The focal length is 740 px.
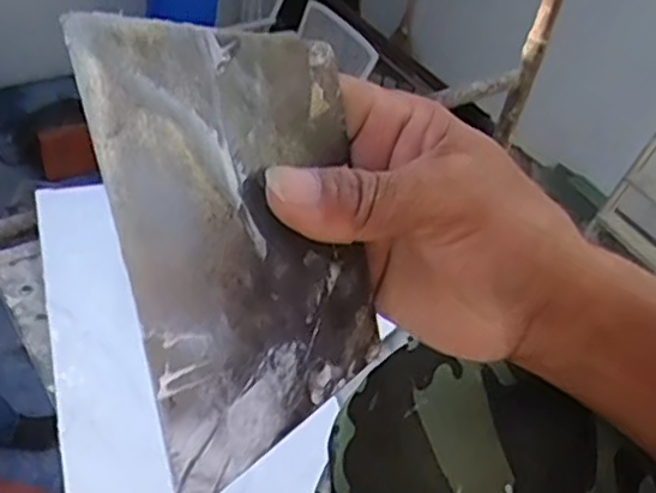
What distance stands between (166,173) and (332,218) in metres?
0.054

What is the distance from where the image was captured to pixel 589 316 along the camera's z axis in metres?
0.259

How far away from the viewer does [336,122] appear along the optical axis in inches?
10.14

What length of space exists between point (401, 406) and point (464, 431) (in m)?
0.031

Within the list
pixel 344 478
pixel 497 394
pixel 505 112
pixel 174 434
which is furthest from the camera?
pixel 505 112

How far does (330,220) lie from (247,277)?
0.104 feet

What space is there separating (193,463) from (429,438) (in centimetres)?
11.2

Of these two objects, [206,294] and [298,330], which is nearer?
[206,294]

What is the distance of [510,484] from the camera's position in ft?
0.966

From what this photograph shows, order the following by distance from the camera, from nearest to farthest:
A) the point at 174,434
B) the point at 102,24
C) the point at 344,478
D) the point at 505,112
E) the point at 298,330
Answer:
the point at 102,24, the point at 174,434, the point at 298,330, the point at 344,478, the point at 505,112

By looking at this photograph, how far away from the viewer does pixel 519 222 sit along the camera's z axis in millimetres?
238

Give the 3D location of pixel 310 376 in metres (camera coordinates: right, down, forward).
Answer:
(-0.006, 0.045, 0.255)

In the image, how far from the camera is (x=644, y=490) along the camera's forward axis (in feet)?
1.087

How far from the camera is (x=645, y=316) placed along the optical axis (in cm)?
27.7

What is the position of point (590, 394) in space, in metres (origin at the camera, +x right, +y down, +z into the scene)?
(0.110, 0.062, 0.308)

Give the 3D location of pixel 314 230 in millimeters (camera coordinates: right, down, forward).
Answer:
(-4, -5, 236)

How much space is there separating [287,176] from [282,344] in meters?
0.056

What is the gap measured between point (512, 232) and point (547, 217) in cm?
2.1

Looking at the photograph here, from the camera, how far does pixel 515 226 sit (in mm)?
236

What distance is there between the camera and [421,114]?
257 mm

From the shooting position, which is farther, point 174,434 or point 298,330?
point 298,330

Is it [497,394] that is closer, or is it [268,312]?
[268,312]

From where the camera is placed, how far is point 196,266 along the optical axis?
0.221m
